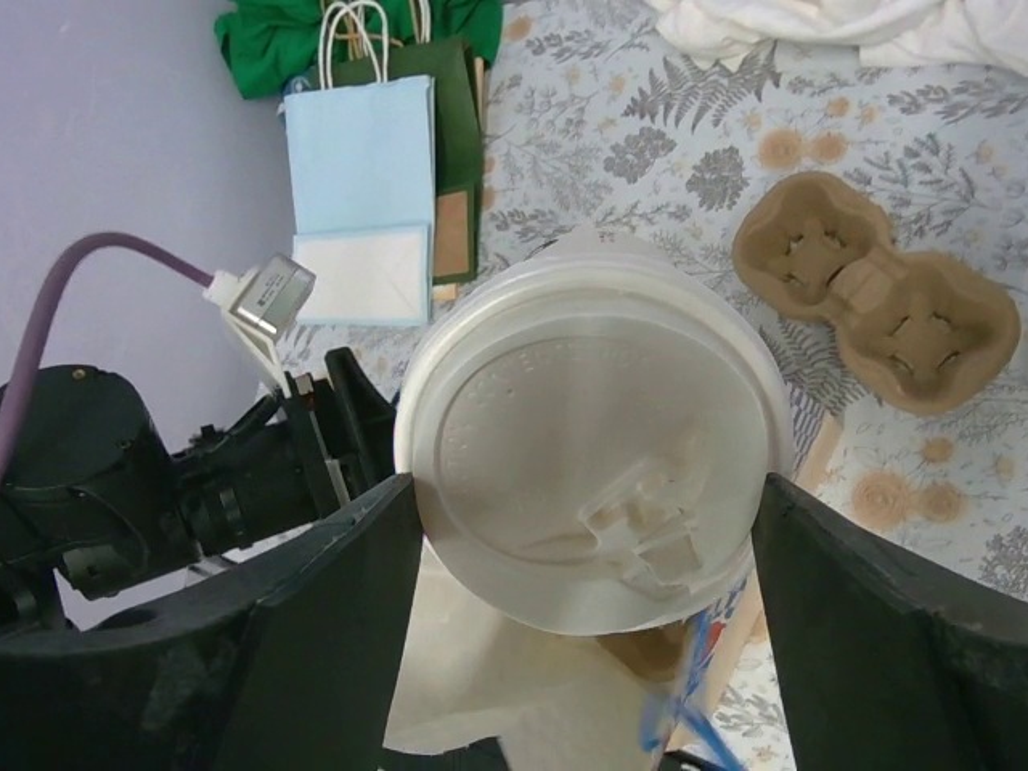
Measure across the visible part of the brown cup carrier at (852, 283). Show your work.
Physical size ~ 21.7 cm
Edge pixels: (748, 214), (993, 377)
Size in the image = sqrt((993 - 748)**2 + (377 - 214)**2) = 294 px
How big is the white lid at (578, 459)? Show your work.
Physical size ~ 8.2 cm
Edge pixels: (448, 569), (744, 322)
Size in the image = sqrt((744 - 448)**2 + (569 - 322)**2) = 386 px
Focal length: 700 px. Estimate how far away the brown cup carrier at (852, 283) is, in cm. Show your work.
Depth = focal length * physical size / size in the image = 700 * 21.7 / 294 = 51.7 cm
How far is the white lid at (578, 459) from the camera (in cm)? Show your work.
Depth = focal length * physical size / size in the image = 700 * 8.2 / 386 = 14.9 cm
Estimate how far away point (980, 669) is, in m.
0.061
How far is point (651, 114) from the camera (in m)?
0.684
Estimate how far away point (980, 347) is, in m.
0.484
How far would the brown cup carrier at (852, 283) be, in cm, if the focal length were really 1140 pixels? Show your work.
Depth = focal length * physical size / size in the image = 1140 * 21.7 / 294 = 84.1 cm
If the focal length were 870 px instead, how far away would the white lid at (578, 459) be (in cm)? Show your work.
Depth = focal length * physical size / size in the image = 870 * 8.2 / 386 = 18.5 cm
